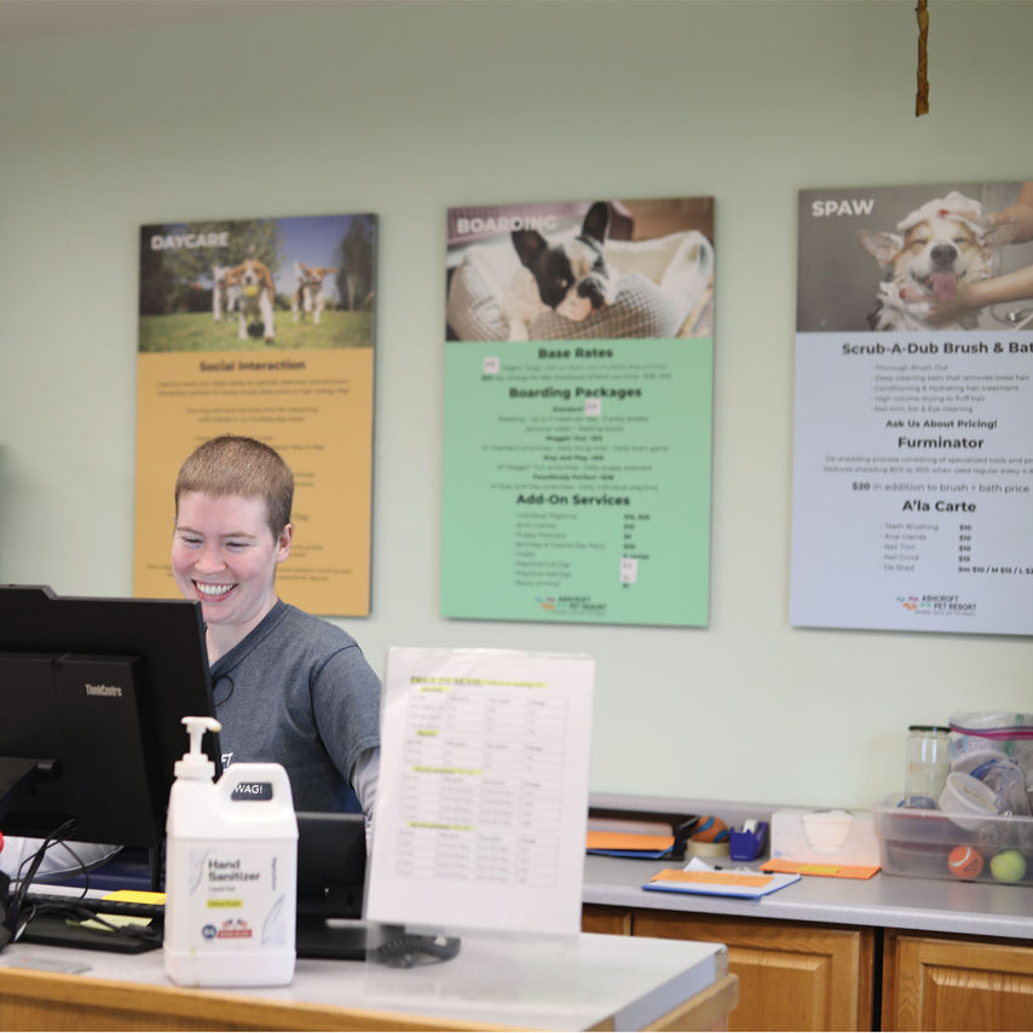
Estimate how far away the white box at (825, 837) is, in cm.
273.2
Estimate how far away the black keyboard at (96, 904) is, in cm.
160.1
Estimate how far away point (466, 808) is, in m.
1.338
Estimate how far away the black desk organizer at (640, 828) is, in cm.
293.6
